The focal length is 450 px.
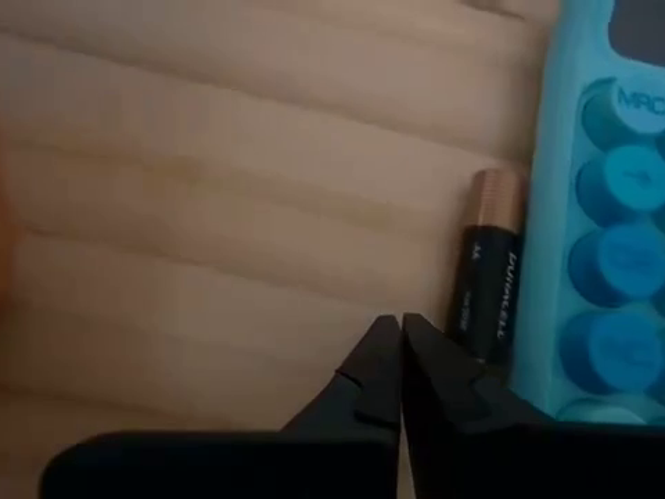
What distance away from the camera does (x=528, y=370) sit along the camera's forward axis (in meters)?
0.097

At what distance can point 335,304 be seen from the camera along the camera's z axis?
11.3 cm

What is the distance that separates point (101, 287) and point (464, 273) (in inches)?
3.50

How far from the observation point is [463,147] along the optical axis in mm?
125

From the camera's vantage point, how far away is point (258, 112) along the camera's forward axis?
123 mm

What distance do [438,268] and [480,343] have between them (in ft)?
0.073

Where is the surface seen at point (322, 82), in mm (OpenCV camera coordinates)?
(-3, -47, 126)

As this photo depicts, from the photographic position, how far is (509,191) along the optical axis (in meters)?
0.115

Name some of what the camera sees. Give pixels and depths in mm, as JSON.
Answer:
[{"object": "light blue calculator", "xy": [655, 264], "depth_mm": 94}]

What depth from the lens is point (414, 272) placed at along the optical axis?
0.380 feet

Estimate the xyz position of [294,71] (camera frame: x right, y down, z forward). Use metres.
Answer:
(-0.011, -0.050, 0.126)

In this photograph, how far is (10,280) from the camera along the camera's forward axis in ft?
0.362

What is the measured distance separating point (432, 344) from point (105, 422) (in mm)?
77

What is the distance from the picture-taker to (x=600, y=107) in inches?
4.22

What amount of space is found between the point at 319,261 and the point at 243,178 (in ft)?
0.098

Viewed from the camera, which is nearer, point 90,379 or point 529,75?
point 90,379

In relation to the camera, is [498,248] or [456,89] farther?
[456,89]

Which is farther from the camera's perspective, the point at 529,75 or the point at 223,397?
the point at 529,75
